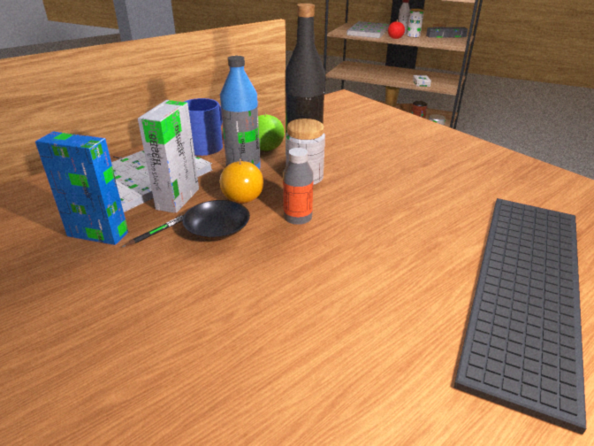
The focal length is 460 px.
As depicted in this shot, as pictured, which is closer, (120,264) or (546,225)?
(120,264)

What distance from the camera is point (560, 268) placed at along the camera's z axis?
653mm

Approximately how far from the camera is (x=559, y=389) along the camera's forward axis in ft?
1.60

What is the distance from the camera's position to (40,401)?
49.6cm

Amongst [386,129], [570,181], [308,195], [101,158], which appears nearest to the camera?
[101,158]

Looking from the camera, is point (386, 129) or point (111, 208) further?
point (386, 129)

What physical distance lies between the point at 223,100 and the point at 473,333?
1.899 ft

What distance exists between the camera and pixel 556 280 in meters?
0.63

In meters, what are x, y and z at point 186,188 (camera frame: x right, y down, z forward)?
(-0.197, -0.060, 0.819)

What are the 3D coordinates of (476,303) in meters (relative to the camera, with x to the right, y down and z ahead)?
(0.236, 0.106, 0.597)

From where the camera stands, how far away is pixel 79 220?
2.342 ft

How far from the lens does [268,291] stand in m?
0.64

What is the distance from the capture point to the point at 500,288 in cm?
61.8

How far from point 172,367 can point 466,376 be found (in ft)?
1.08

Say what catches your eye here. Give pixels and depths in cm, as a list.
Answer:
- jar [308,140]: 82.5 cm
- mug [205,126]: 95.4 cm
- box [170,154]: 74.8 cm
- keyboard [528,318]: 57.2 cm

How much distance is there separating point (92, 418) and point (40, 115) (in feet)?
2.99

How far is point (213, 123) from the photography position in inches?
37.87

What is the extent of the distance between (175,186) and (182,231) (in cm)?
8.2
